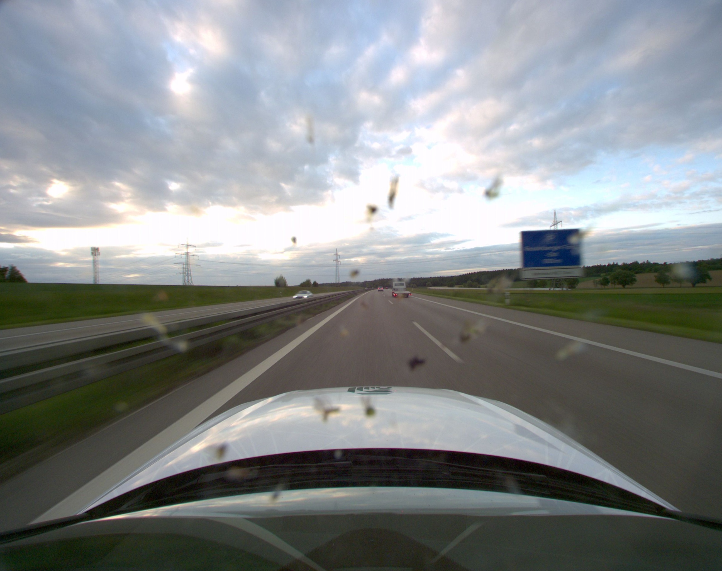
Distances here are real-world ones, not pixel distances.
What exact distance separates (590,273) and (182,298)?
1548 inches

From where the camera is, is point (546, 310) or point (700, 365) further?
point (546, 310)

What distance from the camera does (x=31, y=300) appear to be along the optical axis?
2029 centimetres

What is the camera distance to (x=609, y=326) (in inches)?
377

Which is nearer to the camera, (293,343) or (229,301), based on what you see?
(293,343)

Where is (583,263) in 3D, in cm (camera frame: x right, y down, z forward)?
(1438, -134, 1785)

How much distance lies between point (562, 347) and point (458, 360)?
9.46ft

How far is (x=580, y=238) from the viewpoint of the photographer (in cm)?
1788

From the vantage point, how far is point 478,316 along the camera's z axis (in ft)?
43.3

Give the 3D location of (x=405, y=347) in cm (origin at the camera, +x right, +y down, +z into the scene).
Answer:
(99, 157, 676)

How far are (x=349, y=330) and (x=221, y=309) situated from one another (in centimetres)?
2088

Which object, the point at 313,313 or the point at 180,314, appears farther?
the point at 180,314

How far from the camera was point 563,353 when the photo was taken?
19.3 feet

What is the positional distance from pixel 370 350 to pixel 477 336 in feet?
11.9

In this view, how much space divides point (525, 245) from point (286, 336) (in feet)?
55.0

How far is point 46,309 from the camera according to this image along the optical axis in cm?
1974

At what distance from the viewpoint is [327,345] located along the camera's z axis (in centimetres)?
714

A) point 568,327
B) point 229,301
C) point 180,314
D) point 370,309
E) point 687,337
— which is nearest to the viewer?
point 687,337

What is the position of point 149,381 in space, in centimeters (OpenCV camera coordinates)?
(-350, 156, 438)

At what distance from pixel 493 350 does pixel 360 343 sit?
329cm

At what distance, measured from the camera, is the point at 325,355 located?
6049 mm

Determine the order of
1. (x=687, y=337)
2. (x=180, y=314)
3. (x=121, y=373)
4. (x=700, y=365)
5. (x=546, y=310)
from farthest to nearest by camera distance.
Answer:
(x=180, y=314)
(x=546, y=310)
(x=687, y=337)
(x=700, y=365)
(x=121, y=373)

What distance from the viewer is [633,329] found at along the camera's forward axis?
8.74 meters
